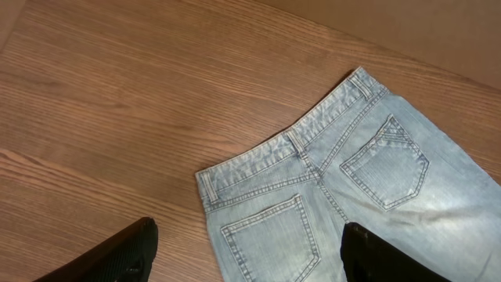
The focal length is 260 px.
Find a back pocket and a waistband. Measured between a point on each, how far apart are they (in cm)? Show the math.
Back pocket: pixel (387, 168), depth ≈ 43.4 cm
Waistband: pixel (223, 175), depth ≈ 40.7 cm
Offset in the image plane ≈ 27.8 cm
Depth offset = 43.4 - 40.7 = 2.7 cm
Distance = √(offset in the image plane² + depth offset²) = √(27.8² + 2.7²) = 27.9 cm
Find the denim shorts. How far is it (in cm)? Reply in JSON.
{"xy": [362, 165], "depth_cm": 43.1}
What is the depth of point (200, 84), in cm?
42.4
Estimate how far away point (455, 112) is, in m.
0.46
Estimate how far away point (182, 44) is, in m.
0.43
